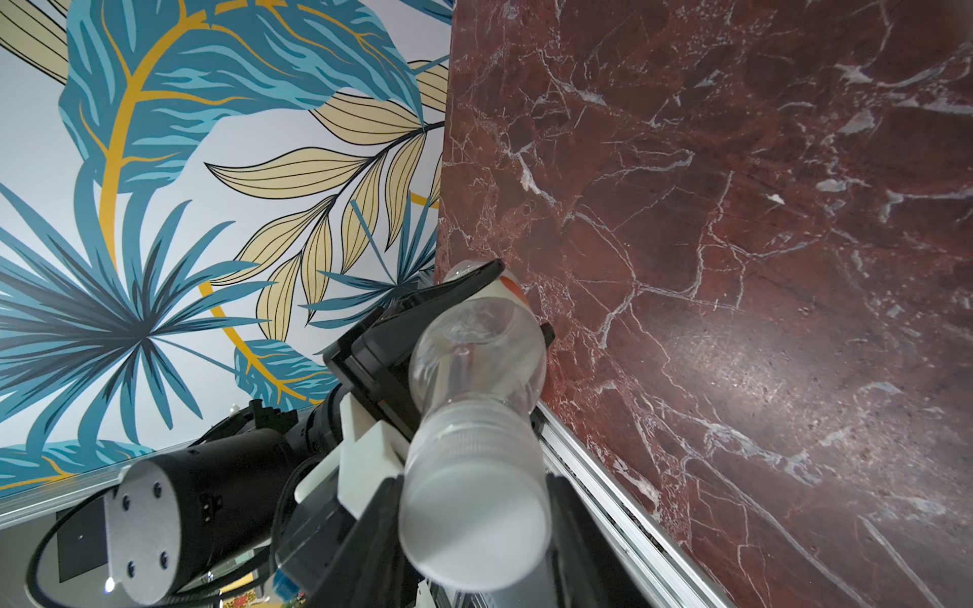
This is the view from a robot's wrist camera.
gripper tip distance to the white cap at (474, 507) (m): 0.017
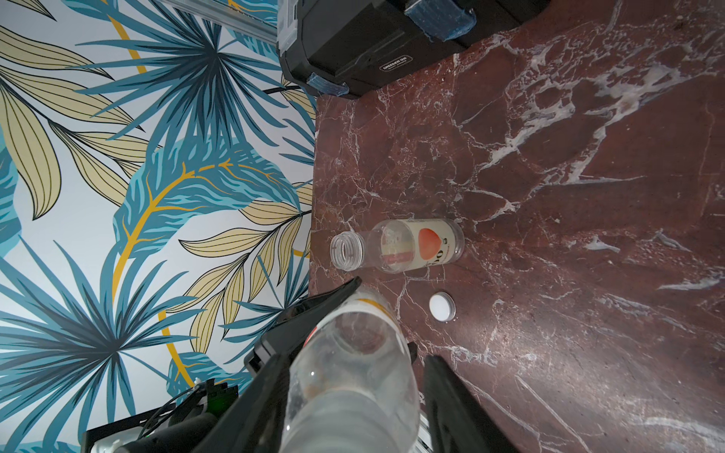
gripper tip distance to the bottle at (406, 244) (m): 0.219
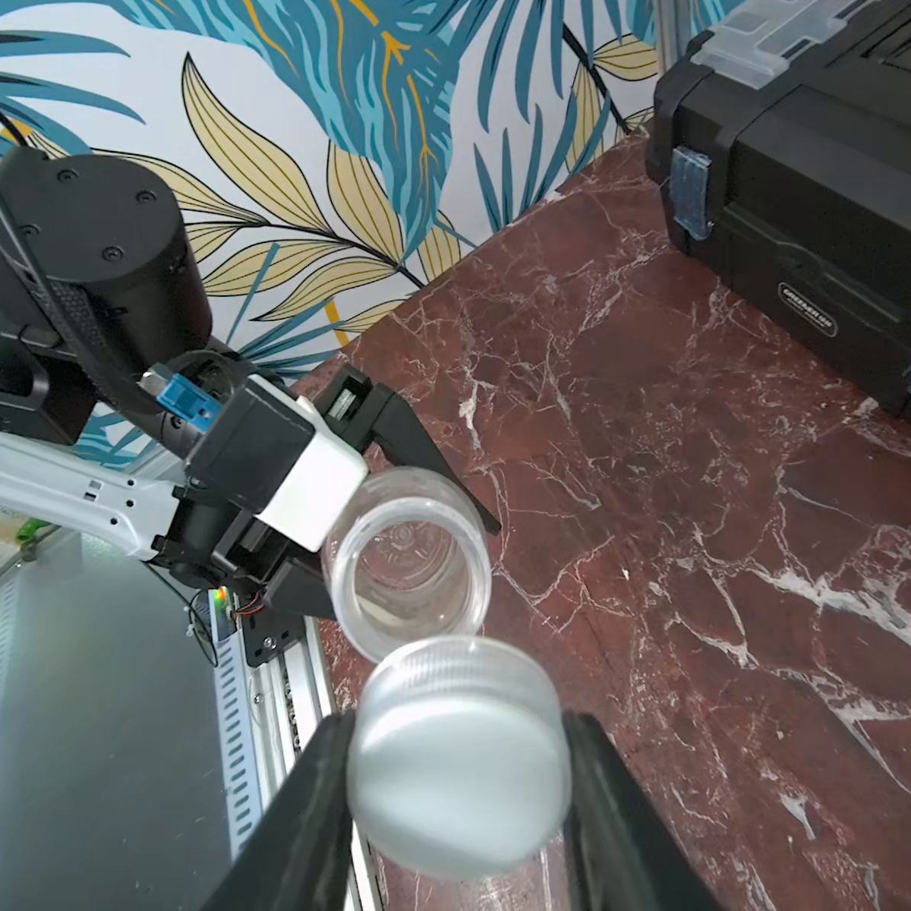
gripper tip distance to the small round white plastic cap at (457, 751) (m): 0.016
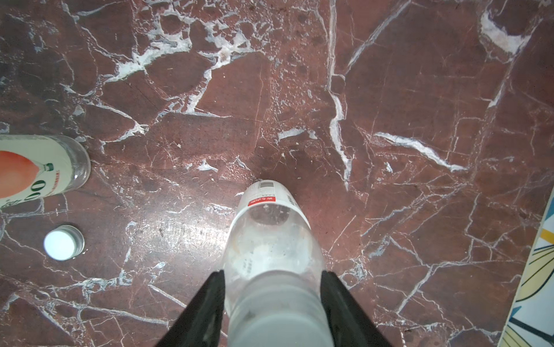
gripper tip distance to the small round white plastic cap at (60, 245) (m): 0.311
